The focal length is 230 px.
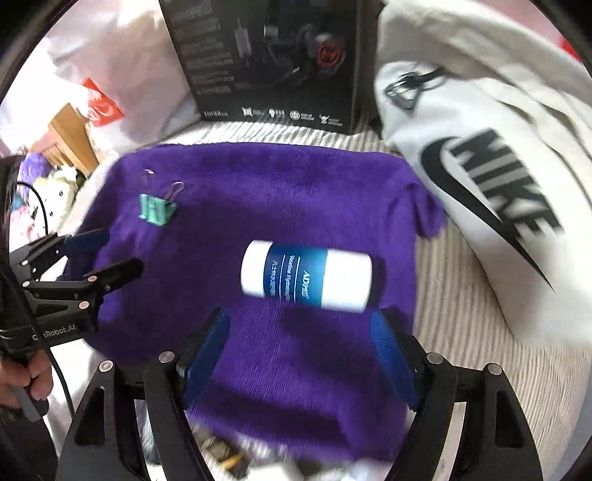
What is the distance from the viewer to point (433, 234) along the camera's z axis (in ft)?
0.550

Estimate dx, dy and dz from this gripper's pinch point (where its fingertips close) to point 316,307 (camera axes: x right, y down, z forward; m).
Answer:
(0.010, 0.001, 0.020)

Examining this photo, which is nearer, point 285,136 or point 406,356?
point 406,356

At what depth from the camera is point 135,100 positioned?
0.572 feet

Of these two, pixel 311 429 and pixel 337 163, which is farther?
pixel 337 163

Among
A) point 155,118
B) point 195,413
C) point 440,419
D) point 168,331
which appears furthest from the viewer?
point 155,118

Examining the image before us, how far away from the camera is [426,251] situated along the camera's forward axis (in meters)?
0.166

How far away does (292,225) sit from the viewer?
17.6 centimetres

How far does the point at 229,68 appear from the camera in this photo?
178 millimetres

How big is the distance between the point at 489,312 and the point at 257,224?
0.691 ft

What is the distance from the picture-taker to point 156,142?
0.255m

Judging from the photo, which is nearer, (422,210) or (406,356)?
(406,356)

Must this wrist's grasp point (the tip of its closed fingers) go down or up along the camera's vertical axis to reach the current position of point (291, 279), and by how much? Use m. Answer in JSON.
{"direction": "up", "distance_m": 0.020}

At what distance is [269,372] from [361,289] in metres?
0.080

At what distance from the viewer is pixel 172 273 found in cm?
16.8

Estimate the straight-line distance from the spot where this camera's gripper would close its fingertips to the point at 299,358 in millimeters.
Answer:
33

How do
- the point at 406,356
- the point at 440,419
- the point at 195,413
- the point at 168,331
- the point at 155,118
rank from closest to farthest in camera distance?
the point at 440,419 → the point at 406,356 → the point at 195,413 → the point at 168,331 → the point at 155,118

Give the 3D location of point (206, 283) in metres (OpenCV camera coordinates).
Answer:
(-0.072, 0.024, 0.162)

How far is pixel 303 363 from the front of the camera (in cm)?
13.5

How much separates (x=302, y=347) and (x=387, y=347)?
6.7 centimetres

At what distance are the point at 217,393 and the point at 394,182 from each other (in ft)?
0.640

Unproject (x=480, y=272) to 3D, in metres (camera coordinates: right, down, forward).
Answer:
(0.156, 0.017, 0.152)

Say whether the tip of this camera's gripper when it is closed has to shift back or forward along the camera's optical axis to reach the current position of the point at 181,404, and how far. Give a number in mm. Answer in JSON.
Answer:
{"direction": "back", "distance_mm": 75}

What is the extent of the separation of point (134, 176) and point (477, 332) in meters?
0.380

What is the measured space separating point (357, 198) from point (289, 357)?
0.128m

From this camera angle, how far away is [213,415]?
114 millimetres

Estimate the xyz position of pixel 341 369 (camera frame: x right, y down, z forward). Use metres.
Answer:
(0.026, 0.075, 0.131)
